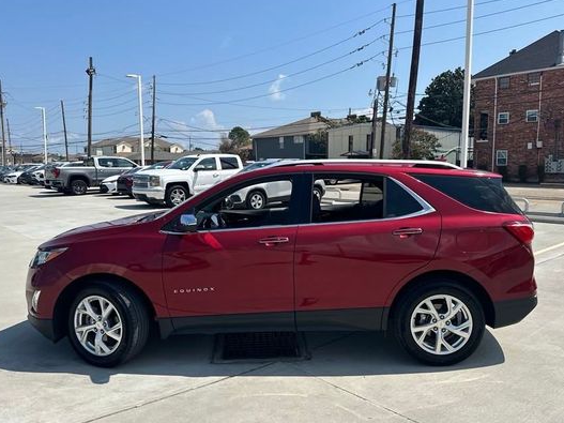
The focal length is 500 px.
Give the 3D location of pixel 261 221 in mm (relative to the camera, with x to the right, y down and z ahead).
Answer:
(-172, 83, 4257)

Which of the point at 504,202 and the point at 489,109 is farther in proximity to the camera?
the point at 489,109

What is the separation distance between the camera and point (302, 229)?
4.02 meters

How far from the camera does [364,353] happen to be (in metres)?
4.39

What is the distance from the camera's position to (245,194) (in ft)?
20.1

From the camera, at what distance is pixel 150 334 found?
15.1 feet

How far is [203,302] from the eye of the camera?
4060 mm

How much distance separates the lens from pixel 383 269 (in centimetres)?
396

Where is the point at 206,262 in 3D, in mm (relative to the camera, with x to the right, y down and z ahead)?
(-608, 413, 4014)

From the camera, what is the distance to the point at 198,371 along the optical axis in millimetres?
4106

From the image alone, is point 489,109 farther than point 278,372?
Yes

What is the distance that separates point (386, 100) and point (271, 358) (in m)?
26.4

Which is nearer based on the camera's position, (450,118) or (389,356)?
(389,356)

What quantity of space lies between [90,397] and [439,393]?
8.42 feet

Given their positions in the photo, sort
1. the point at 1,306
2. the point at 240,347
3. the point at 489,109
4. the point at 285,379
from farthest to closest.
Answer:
1. the point at 489,109
2. the point at 1,306
3. the point at 240,347
4. the point at 285,379

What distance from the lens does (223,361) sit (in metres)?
4.29

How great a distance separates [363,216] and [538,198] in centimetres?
2143

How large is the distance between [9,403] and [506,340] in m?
4.25

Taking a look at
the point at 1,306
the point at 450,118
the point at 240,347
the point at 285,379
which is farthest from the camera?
the point at 450,118

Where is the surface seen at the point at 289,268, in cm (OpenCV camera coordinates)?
(6, 45, 399)

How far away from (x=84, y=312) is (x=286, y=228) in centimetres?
182

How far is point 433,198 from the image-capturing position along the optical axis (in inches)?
161

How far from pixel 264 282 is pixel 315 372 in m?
0.84
